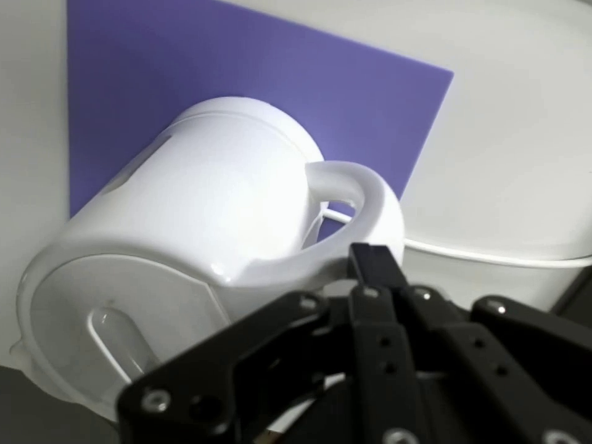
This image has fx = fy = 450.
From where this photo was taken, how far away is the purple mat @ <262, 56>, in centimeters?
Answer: About 30.1 centimeters from the camera.
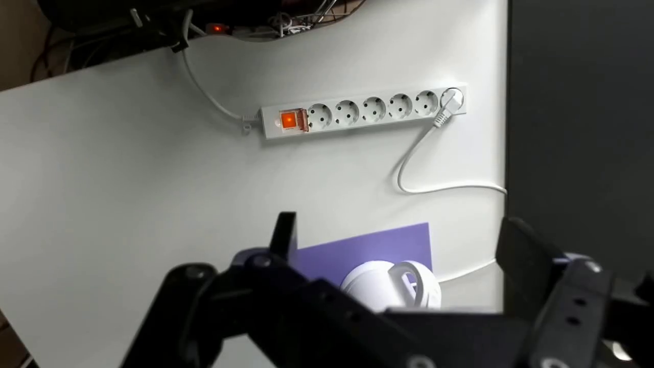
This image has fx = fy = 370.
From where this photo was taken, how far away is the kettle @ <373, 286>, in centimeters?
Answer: About 62.3 centimeters from the camera.
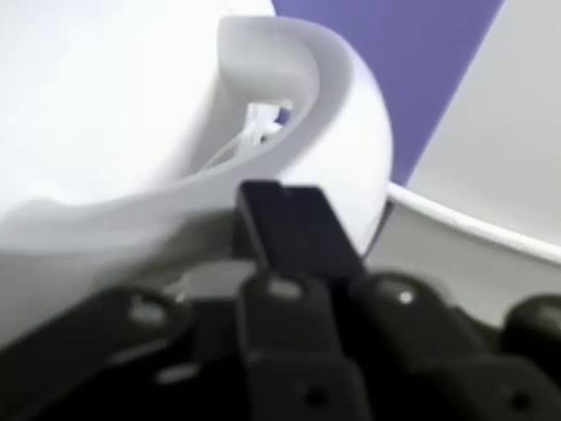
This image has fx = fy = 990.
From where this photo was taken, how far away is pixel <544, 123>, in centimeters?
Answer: About 33.1 centimeters from the camera.
